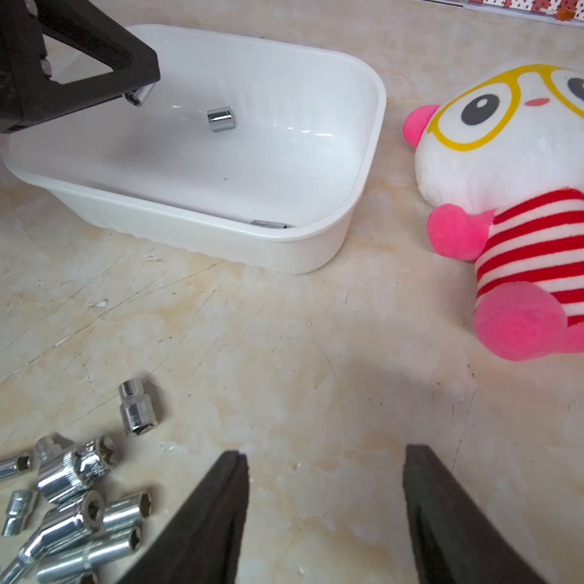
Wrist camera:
Q1. If the image were mistakenly rotated 180 degrees, which side of centre would the pink plush doll land on, right or left?
A1. left

Q2. From the camera's perspective, should a hand pushing the pink plush doll sideways toward the gripper start on its left or right side?
A2. right

